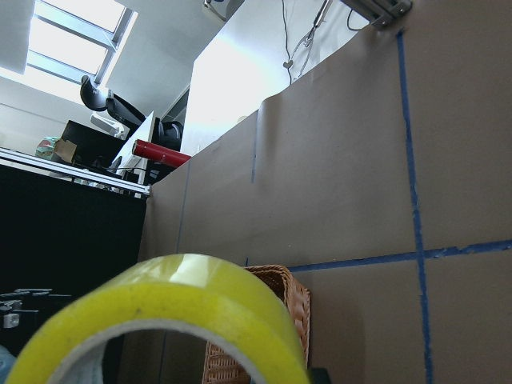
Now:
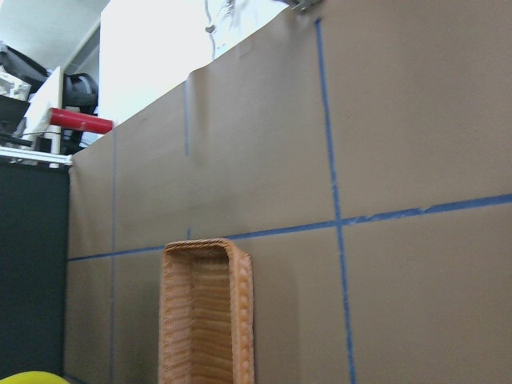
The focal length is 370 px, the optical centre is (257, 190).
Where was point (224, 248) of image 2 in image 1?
[280, 275]
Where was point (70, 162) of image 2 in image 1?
[147, 191]
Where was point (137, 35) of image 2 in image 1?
[221, 77]
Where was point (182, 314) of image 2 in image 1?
[229, 353]
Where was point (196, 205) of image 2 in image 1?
[257, 233]
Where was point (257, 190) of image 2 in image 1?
[323, 216]
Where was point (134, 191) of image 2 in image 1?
[200, 220]
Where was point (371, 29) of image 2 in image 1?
[465, 32]
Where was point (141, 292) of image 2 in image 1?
hidden
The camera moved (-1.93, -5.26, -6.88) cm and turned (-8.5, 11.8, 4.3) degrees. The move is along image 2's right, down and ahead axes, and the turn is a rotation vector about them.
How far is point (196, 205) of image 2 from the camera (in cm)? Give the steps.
Match in image 1: (257, 233)
Lens distortion: small
Without the rotation = (257, 233) rotated by (8.5, -11.8, -4.3) degrees = (181, 181)
Shift in y = 181 − 205 = -24 px
Pixels from centre = 181 − 190 = -9 px
Depth = (focal length × move down − pixels from centre × move ahead) ÷ shift = (370 × (-5.26) − (-9) × (-6.88)) ÷ (-24) = (-1946.2 − 61.92) ÷ (-24) = -2008.12 ÷ (-24) = 83.7 cm
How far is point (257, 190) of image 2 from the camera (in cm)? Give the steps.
Match in image 1: (323, 216)
Lens distortion: small
Without the rotation = (323, 216) rotated by (8.5, -11.8, -4.3) degrees = (246, 159)
Shift in y = 159 − 190 = -31 px
Pixels from centre = 159 − 190 = -31 px
Depth = (focal length × move down − pixels from centre × move ahead) ÷ shift = (370 × (-5.26) − (-31) × (-6.88)) ÷ (-31) = (-1946.2 − 213.28) ÷ (-31) = -2159.48 ÷ (-31) = 69.7 cm
